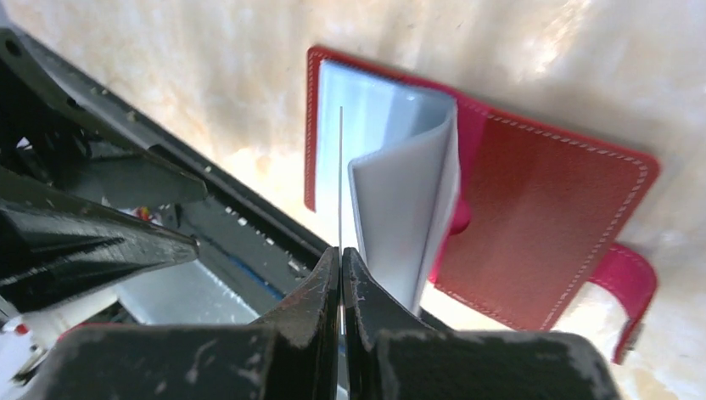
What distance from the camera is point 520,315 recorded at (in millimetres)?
184

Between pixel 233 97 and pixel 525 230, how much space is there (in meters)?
0.199

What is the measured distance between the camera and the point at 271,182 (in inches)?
10.54

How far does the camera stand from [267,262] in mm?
324

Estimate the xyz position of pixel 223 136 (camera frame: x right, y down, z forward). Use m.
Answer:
(-0.099, -0.049, 0.280)

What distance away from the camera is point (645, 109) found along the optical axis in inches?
4.69

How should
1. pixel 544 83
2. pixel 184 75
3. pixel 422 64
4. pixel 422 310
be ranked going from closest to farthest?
1. pixel 544 83
2. pixel 422 64
3. pixel 422 310
4. pixel 184 75

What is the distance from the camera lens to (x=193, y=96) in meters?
0.280

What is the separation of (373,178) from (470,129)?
0.165 feet

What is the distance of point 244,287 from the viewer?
36.6cm

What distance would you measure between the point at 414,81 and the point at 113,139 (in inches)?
6.36

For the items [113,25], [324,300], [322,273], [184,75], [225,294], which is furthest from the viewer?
[225,294]

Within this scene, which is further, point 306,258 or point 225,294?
point 225,294

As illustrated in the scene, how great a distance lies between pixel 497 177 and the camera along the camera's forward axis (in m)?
0.159

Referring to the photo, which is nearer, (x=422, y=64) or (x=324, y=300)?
(x=324, y=300)

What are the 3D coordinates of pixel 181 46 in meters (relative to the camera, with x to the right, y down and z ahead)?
(-0.123, -0.110, 0.261)

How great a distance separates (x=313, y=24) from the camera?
18.4 centimetres

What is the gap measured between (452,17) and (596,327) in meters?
0.148

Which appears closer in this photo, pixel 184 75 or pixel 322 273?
pixel 322 273

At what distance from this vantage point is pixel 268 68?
217 millimetres

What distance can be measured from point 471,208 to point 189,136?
0.808 ft

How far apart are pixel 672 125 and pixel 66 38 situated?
0.501 metres

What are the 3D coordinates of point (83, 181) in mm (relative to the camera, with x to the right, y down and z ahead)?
(-151, -10, 203)
